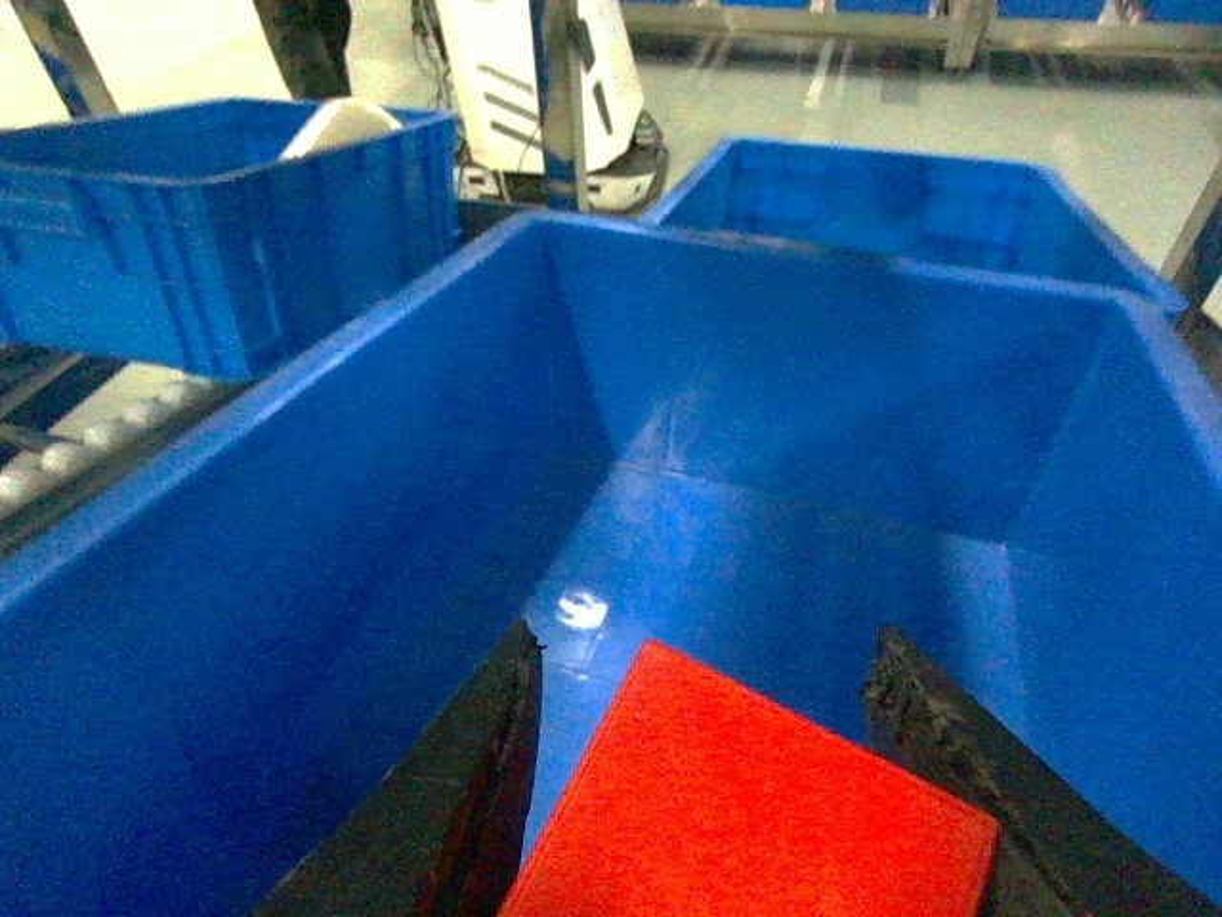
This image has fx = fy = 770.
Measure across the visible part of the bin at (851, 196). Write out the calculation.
Physical size ≈ 34.2 cm
Opposite edges: (695, 169), (1124, 243)
Apparent size = sqrt((1124 - 695)^2 + (243 - 169)^2) = 435 px
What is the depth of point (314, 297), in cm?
68.1
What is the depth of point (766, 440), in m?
0.51
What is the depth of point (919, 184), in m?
0.78
